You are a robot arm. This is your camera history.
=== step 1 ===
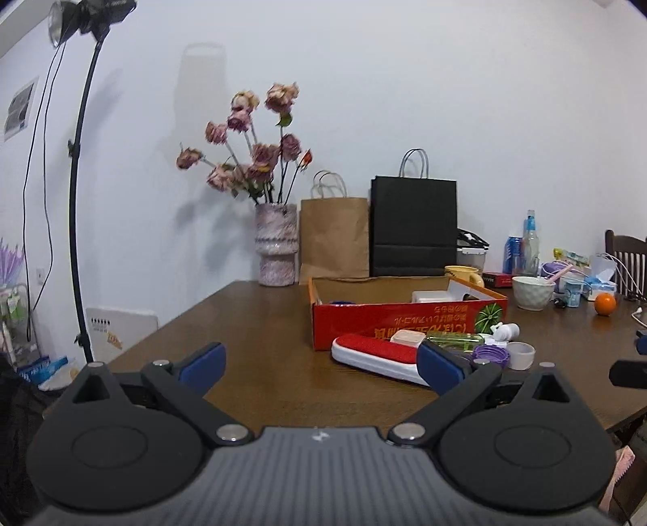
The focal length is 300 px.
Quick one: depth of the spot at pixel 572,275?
62.8 cm.

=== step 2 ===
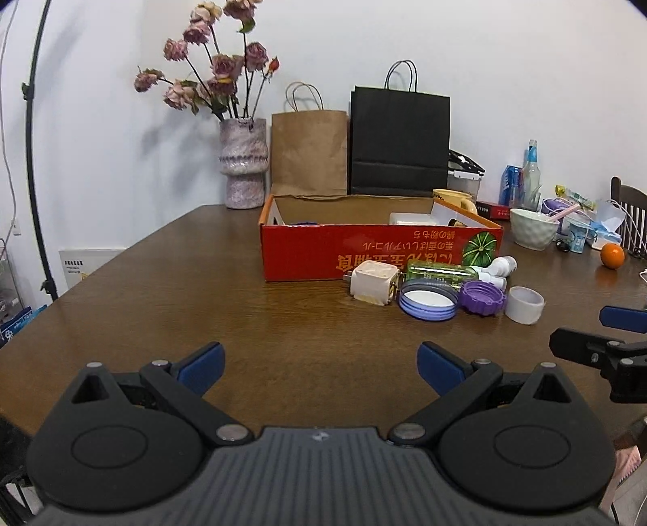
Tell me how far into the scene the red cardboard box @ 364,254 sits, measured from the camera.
35.0 cm.

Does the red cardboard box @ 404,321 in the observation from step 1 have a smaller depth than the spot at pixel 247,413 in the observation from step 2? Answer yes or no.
No.

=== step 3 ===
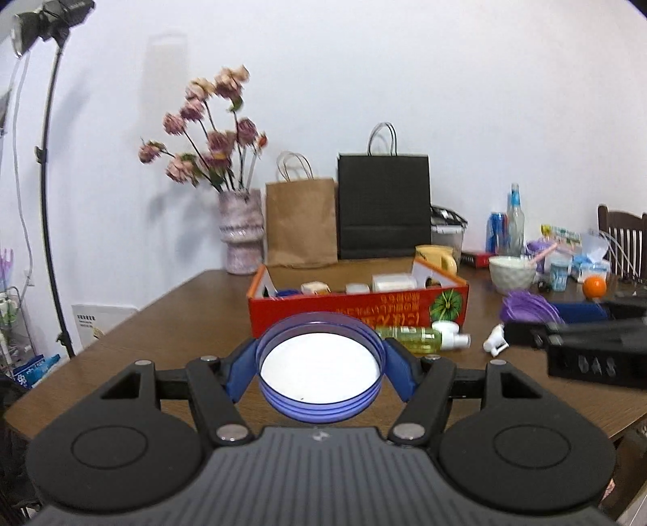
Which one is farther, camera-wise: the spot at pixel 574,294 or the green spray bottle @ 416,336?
The spot at pixel 574,294.

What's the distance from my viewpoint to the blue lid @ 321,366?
13.5 cm.

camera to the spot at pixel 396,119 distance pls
82.4 cm.

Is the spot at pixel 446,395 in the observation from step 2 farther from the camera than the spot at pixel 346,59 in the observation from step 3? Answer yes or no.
No.

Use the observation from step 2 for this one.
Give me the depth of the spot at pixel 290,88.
72.4 cm.

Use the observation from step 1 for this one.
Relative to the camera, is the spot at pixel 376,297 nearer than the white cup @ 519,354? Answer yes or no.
No.

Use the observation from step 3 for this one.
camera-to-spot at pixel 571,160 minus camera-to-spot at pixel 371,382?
67.1 cm.

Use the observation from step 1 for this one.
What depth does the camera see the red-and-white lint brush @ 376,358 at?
34.5 cm.

